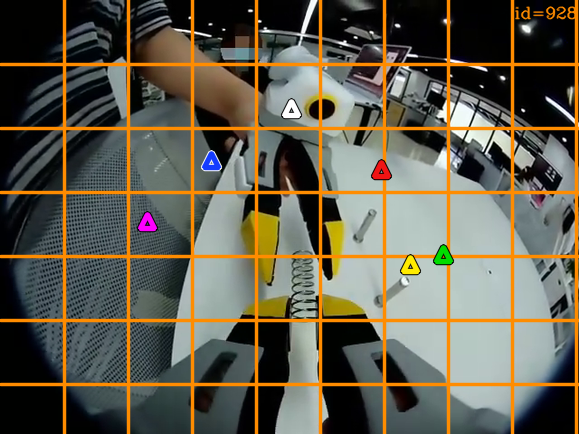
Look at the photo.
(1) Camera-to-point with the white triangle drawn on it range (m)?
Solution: 0.137 metres
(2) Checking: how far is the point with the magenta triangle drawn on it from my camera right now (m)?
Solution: 0.194 metres
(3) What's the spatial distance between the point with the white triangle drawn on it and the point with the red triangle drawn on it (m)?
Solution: 0.420 metres
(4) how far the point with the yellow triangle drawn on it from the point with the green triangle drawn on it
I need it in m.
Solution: 0.105 metres
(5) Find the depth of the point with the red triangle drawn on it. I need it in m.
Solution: 0.482 metres
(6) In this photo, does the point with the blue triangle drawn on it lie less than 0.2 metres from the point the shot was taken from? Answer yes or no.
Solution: no
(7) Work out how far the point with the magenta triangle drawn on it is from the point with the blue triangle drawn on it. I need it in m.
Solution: 0.188 metres
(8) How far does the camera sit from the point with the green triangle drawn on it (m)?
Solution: 0.281 metres
